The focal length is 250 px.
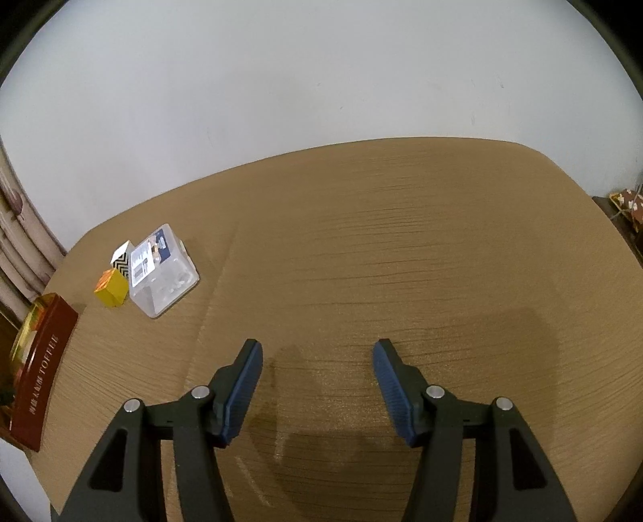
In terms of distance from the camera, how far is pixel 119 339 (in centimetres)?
18.5

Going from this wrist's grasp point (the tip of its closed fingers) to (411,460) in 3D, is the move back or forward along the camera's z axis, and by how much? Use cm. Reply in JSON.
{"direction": "back", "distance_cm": 4.5}

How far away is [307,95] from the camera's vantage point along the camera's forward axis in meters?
0.282

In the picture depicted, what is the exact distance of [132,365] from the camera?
16.0 cm

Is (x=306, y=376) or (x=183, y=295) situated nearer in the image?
(x=306, y=376)

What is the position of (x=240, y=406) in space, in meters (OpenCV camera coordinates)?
(-0.029, 0.048, 0.077)

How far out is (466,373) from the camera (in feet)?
0.334

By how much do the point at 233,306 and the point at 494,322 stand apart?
0.580 feet

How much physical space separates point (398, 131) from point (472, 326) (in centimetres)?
30.3

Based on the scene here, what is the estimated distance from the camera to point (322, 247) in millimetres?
193

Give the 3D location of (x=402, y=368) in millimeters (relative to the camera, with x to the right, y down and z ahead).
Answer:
(32, 37, 87)

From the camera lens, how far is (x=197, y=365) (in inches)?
5.82

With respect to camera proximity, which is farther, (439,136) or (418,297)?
(439,136)

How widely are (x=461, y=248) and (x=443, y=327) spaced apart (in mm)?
67

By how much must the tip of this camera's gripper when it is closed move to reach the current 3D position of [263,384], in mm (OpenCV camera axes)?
(-34, 28, 3)

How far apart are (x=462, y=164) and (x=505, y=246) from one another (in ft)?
0.455

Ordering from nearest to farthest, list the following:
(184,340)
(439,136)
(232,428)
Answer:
(232,428), (184,340), (439,136)

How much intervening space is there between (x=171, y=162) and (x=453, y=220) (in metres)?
0.474

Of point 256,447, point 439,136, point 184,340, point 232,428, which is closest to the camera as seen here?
point 232,428

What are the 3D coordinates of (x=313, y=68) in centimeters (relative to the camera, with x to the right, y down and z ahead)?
(-0.9, -27.9, 24.9)

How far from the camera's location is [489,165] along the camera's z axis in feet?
0.721

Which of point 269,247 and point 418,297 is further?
point 269,247

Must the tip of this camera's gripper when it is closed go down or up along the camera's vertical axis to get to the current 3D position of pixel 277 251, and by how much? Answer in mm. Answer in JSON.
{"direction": "up", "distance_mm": 56}

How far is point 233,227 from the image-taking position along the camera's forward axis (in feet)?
0.810

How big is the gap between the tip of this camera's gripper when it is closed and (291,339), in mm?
26

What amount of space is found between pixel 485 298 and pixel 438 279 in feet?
0.113

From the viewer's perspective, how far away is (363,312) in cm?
14.7
